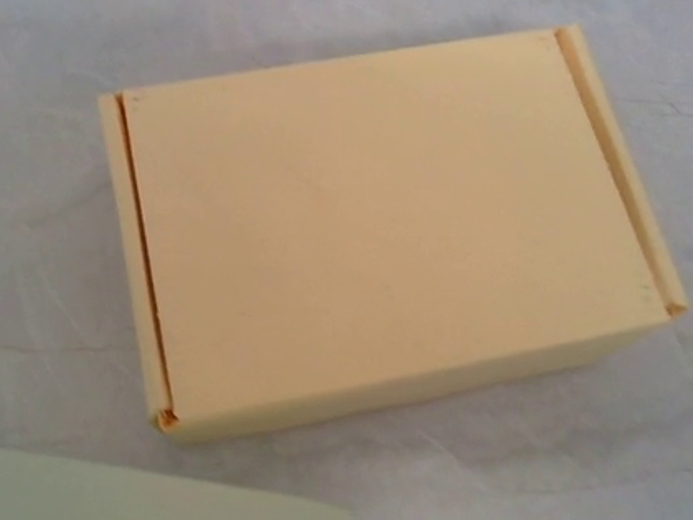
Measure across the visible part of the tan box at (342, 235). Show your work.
True size ≈ 15.1 cm
Endpoints: (128, 271), (641, 187)
Apparent size = √((641 - 128)² + (271 - 187)²) = 520 px
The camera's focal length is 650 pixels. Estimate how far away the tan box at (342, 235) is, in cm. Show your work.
Distance = focal length · true size / apparent size = 650 · 15.1 / 520 = 18.9 cm
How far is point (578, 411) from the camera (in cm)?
21.6
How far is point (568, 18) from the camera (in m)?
0.259
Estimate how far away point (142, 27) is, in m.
0.250
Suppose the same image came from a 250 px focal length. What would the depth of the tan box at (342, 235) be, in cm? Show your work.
Distance = focal length · true size / apparent size = 250 · 15.1 / 520 = 7.3 cm
